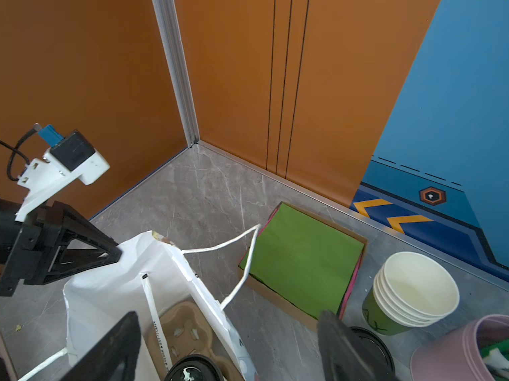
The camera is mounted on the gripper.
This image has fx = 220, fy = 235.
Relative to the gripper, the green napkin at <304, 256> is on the right.
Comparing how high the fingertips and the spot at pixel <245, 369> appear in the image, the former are higher.
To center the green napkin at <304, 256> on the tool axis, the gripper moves 0.16 meters to the right and 0.24 meters down.
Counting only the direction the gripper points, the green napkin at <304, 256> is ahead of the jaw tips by 0.32 meters.
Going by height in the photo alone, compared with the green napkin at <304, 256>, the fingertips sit lower.
